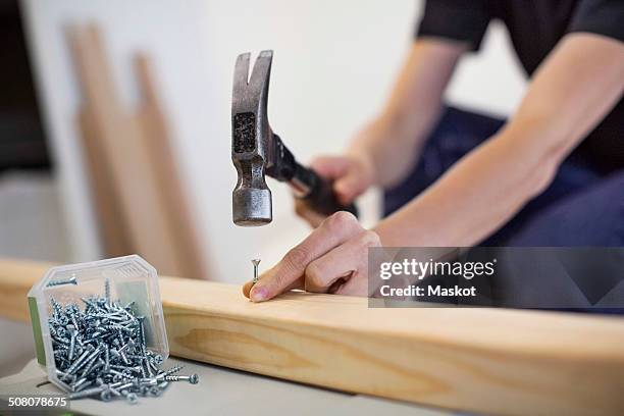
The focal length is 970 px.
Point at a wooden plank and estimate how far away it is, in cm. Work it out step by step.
Location: (122, 153)
Edge pixels: (78, 27), (167, 271)
Apparent size = √((167 - 78)² + (271 - 27)²) = 260 px
Physical size ≈ 49.9 cm
Distance from the camera = focal length · physical size / apparent size = 970 · 49.9 / 260 = 186.2 cm
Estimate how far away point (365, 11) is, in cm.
153.4
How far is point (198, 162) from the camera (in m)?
2.010
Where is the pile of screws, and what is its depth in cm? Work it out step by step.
Location: (106, 351)
Edge pixels: (52, 315), (196, 383)
Apparent size = √((196 - 52)² + (383 - 315)²) = 159 px
Physical size ≈ 11.3 cm
Distance from the camera = focal length · physical size / apparent size = 970 · 11.3 / 159 = 68.9 cm
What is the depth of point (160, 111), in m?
1.932
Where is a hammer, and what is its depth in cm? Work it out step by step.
Location: (266, 153)
Edge pixels: (238, 57), (272, 218)
Apparent size = √((272 - 238)² + (218 - 57)²) = 165 px
Physical size ≈ 11.8 cm
Distance from the camera = focal length · physical size / apparent size = 970 · 11.8 / 165 = 69.4 cm
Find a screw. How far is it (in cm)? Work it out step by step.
Location: (88, 392)
Edge pixels: (69, 397), (107, 386)
Apparent size = √((107 - 69)² + (397 - 386)²) = 40 px
Physical size ≈ 2.7 cm
Distance from the camera = focal length · physical size / apparent size = 970 · 2.7 / 40 = 65.5 cm
